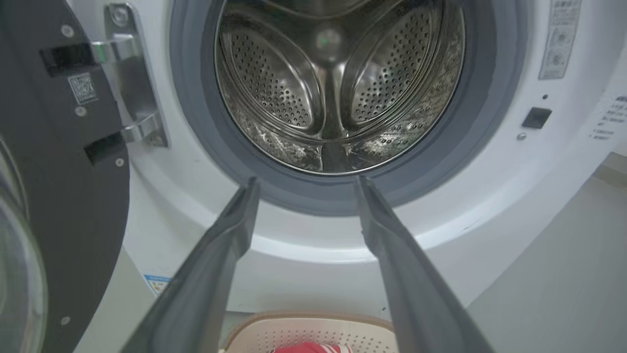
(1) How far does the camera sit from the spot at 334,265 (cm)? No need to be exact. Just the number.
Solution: 38
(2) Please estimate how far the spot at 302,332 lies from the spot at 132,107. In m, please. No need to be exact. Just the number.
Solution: 0.42
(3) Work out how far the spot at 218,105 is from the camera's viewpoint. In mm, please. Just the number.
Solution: 297
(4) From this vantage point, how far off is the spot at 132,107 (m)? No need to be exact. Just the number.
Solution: 0.25
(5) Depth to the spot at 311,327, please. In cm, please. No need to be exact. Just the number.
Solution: 40
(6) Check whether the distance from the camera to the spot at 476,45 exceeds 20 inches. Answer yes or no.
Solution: No.
